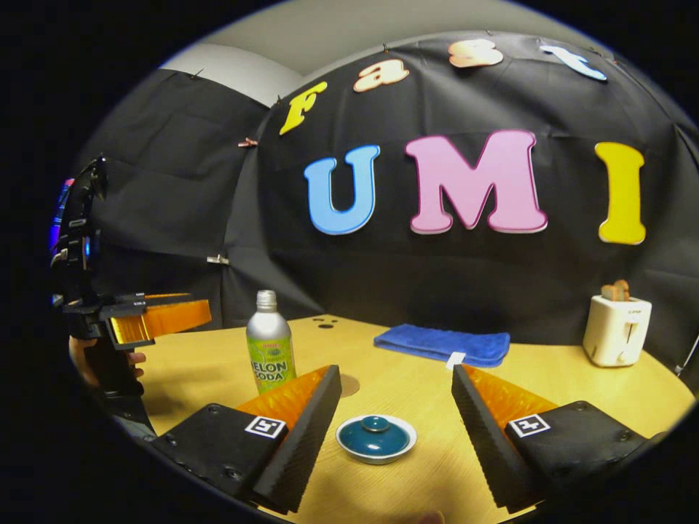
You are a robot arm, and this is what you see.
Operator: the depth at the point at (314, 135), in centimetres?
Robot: 88.0 centimetres
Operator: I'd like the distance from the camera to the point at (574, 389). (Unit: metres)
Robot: 0.200 metres
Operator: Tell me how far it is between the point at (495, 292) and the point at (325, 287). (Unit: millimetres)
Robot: 634 millimetres
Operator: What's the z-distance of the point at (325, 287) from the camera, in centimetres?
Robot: 93.5 centimetres
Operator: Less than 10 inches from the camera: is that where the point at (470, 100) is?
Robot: no
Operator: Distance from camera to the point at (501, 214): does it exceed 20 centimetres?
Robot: yes
